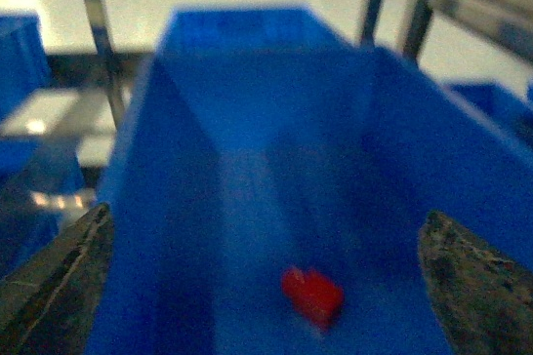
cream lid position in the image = No cream lid visible.
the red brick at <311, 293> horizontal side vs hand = right
